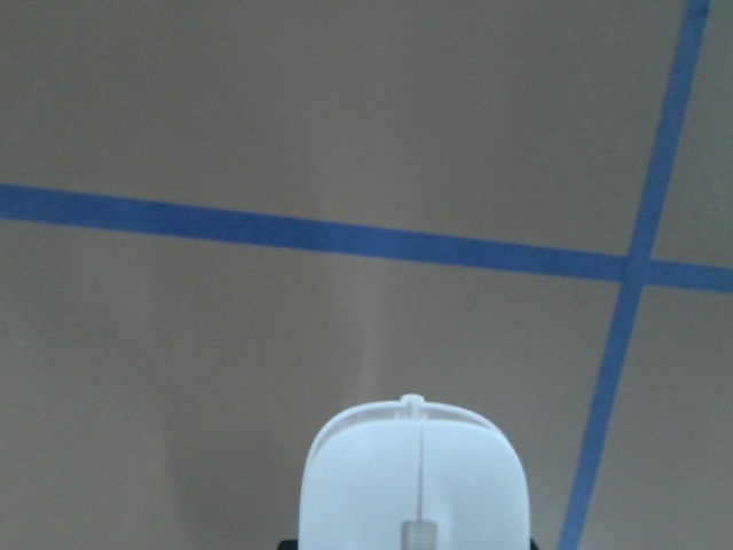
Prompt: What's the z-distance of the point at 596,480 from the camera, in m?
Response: 0.223

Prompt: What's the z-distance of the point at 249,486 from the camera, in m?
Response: 0.191

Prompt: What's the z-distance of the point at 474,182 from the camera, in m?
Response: 0.187

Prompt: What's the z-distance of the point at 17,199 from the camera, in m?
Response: 0.158

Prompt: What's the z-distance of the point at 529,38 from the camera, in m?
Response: 0.180

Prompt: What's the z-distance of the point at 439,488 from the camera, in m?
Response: 0.132

